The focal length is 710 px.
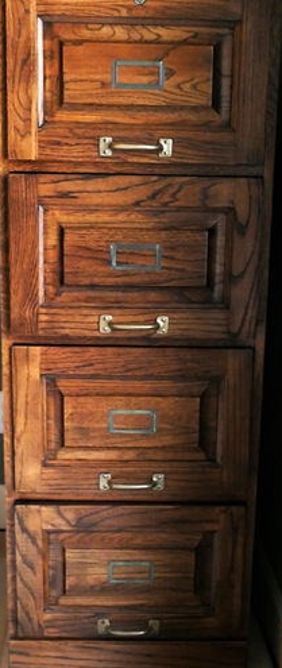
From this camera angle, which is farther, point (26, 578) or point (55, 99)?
point (26, 578)

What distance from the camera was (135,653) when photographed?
4.42ft

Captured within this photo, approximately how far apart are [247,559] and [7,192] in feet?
2.56

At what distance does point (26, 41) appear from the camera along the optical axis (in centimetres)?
108

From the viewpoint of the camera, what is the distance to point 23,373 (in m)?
1.22

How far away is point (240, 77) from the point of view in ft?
3.60

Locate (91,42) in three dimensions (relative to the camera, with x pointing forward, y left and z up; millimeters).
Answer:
(1093, 78, 454)

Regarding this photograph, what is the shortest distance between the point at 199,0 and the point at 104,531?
907 mm

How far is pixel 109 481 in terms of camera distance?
4.13ft

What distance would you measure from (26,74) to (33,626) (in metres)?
0.98

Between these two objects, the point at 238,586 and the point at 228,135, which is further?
the point at 238,586

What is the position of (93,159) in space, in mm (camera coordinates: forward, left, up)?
(1133, 76, 280)

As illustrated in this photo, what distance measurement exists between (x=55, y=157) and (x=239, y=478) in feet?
2.10

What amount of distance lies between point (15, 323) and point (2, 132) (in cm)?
31

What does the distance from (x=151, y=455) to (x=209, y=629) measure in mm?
368

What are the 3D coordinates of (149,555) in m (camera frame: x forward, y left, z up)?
(1.30, -0.01, -0.40)

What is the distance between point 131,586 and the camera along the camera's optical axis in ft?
4.32

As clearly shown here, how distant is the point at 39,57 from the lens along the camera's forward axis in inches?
43.1

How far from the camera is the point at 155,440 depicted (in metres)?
1.25

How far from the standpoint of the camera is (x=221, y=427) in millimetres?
1247

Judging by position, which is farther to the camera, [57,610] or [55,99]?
[57,610]
